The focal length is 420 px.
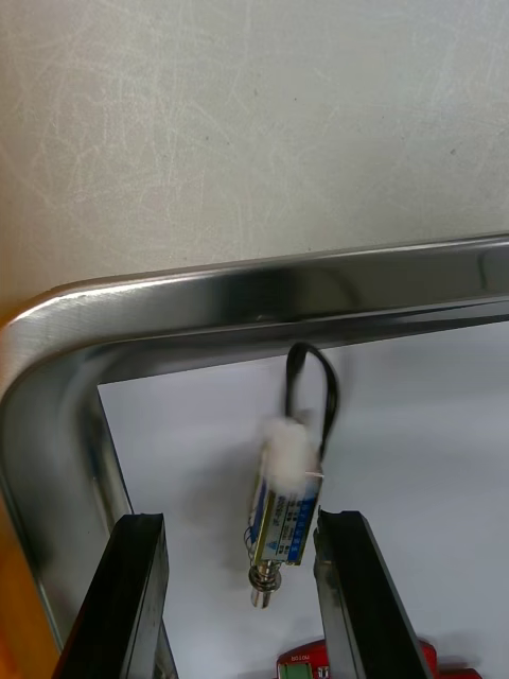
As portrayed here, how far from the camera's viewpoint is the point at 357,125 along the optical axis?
0.321 ft

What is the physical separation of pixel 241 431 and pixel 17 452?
0.055 metres

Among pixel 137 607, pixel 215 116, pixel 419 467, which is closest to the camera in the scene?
pixel 137 607

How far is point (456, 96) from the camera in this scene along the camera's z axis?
9.7 cm

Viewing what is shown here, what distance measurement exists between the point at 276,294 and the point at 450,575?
0.120m

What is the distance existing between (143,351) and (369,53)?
8.8cm

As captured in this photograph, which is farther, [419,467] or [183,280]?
[419,467]

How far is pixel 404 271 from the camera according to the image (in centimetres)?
7.6

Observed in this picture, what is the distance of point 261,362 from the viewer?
0.110m

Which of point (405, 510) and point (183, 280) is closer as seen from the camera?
point (183, 280)

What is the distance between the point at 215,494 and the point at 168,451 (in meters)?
0.020

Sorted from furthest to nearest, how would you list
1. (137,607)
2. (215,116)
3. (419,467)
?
(419,467)
(215,116)
(137,607)

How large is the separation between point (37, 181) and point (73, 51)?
0.030 m

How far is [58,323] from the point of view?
0.252ft

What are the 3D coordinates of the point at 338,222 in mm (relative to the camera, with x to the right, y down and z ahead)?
(23, -27, 103)

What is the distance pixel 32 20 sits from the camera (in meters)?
0.090

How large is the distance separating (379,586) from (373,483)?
0.046 meters

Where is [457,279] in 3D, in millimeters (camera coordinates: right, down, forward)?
(39, -9, 76)

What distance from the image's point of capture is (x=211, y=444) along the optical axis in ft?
0.382

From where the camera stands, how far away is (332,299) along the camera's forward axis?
7.7 centimetres

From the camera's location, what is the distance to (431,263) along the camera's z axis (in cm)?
7.5

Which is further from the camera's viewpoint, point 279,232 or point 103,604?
point 279,232

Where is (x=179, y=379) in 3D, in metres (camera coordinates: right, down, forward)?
(-0.017, 0.013, 0.111)
